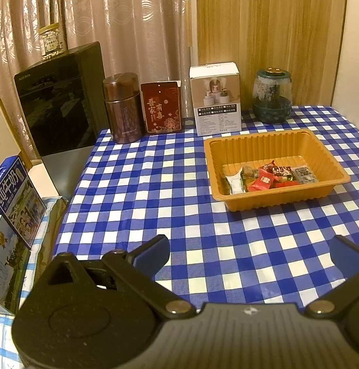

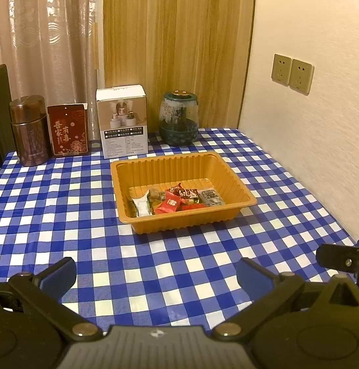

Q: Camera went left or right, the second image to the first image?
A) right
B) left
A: B
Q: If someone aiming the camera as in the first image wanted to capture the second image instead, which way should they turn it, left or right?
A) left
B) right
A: B
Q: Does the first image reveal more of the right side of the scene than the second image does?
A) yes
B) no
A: B
